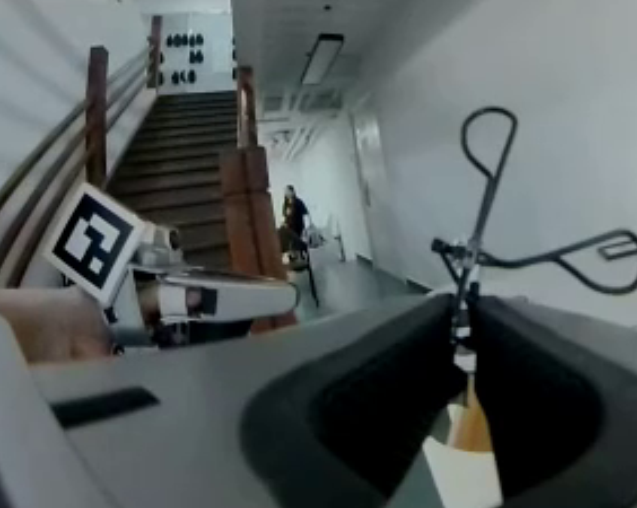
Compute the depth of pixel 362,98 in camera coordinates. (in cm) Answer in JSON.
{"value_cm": 371}
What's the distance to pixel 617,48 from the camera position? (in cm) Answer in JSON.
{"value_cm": 73}
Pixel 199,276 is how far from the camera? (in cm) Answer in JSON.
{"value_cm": 32}
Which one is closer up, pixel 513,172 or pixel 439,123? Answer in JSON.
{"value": "pixel 513,172"}
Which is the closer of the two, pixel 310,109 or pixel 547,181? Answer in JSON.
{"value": "pixel 547,181"}
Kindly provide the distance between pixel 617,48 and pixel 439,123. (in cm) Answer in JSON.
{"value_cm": 150}
